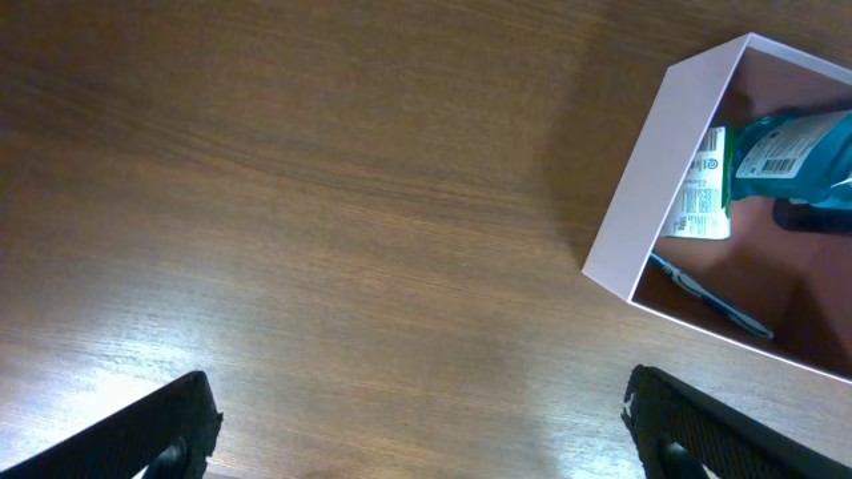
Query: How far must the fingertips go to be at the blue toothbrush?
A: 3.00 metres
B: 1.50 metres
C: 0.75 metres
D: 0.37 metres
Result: D
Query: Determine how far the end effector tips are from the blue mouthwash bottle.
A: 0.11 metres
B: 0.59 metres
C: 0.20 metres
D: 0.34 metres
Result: D
